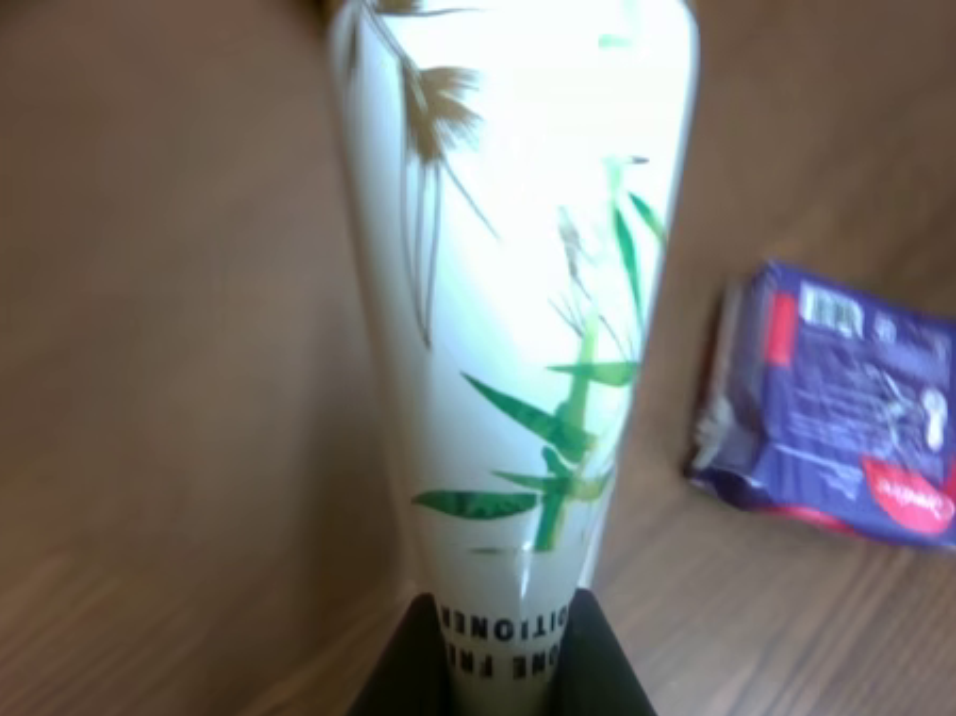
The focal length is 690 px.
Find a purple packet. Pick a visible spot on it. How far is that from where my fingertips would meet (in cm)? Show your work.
Where the fingertips would meet: at (474, 630), depth ~ 9.5 cm
Purple packet: at (835, 422), depth ~ 33.7 cm
Forward = object depth - fingertip depth = 33.7 - 9.5 = 24.2 cm
Right of the fingertips ~ 17.4 cm
Down from the fingertips ~ -1.5 cm
Straight-line distance = sqrt(forward**2 + right**2 + down**2) = sqrt(24.2**2 + 17.4**2 + (-1.5)**2) = 29.8 cm
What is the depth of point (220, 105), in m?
0.388
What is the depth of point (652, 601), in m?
0.377
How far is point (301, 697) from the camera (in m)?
0.351
